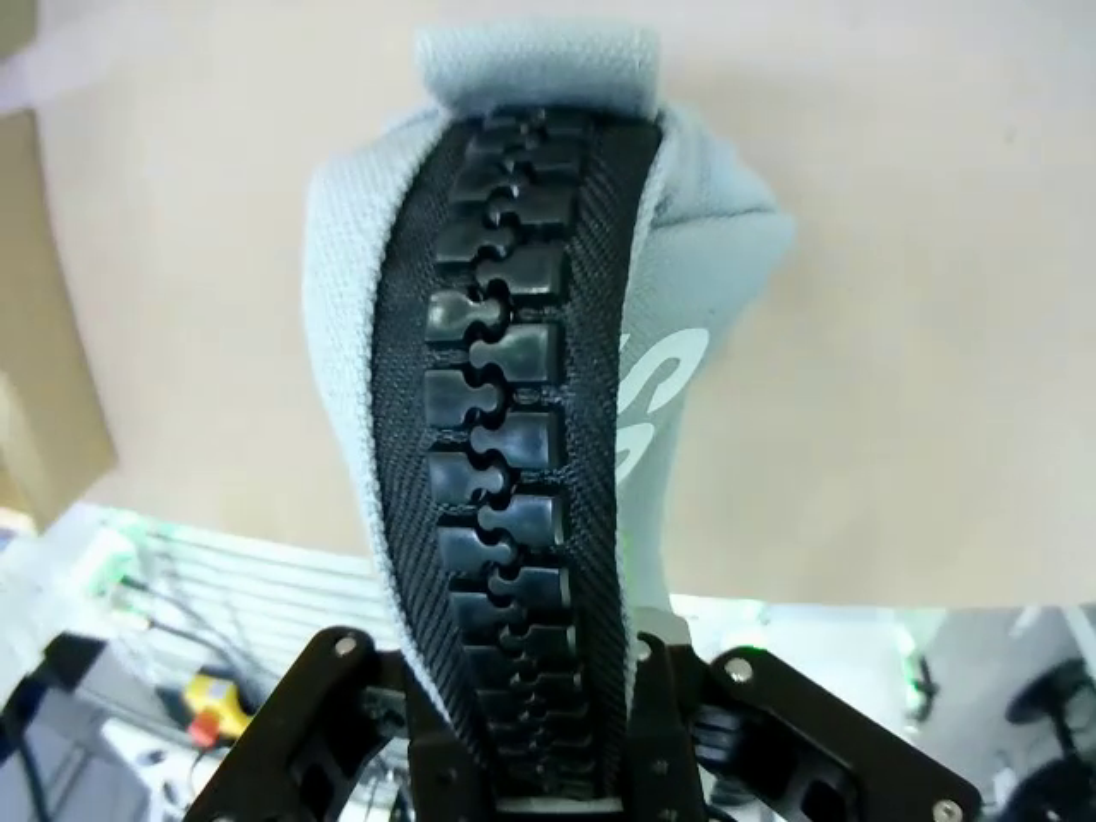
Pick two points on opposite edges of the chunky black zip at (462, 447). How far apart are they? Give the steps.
True size ≈ 2.5 cm
Opposite edges: (377, 442), (613, 456)
Size in pixels = sqrt((613 - 377)^2 + (456 - 442)^2) = 236 px
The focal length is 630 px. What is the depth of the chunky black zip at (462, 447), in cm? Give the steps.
Depth = focal length * true size / size in pixels = 630 * 2.5 / 236 = 6.7 cm
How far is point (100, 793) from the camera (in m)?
2.192
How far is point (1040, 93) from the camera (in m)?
0.173
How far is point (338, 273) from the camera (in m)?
0.069
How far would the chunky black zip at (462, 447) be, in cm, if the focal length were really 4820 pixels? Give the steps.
Depth = focal length * true size / size in pixels = 4820 * 2.5 / 236 = 51.1 cm
